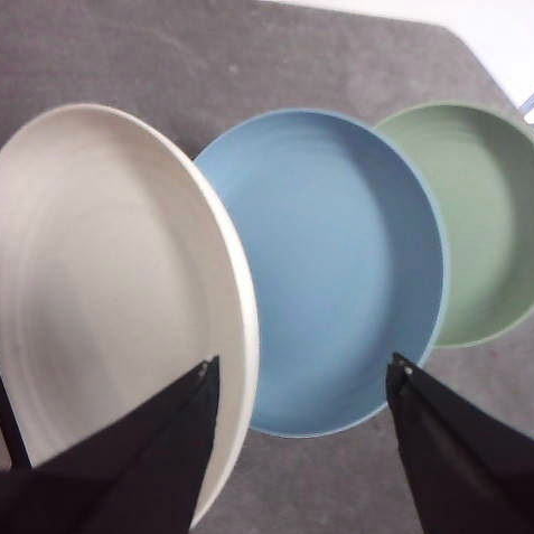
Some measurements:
> The light blue plate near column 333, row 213 closer than 16 cm to the fingertips?
(a) Yes
(b) No
b
